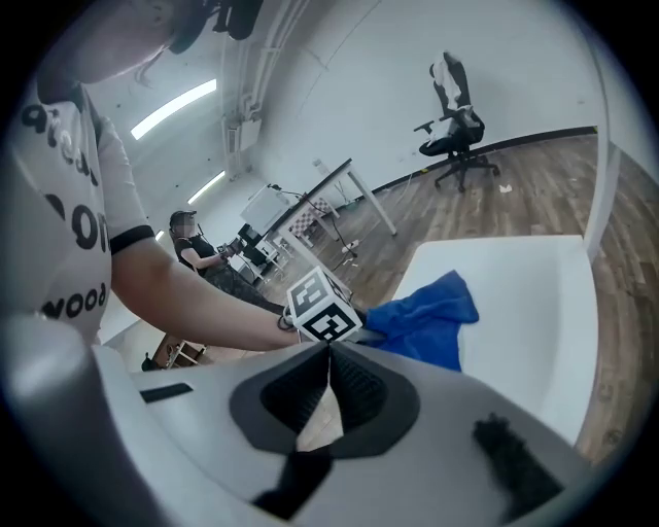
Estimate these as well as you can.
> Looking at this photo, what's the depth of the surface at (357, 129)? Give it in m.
1.937 meters.
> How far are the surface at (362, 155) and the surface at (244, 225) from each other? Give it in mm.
2189 millimeters.
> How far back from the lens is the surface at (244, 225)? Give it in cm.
144.1 centimeters.
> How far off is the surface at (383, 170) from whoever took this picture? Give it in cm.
230.2 centimeters.
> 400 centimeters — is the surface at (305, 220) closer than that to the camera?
Yes.
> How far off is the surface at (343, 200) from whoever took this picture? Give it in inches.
135.9 inches.
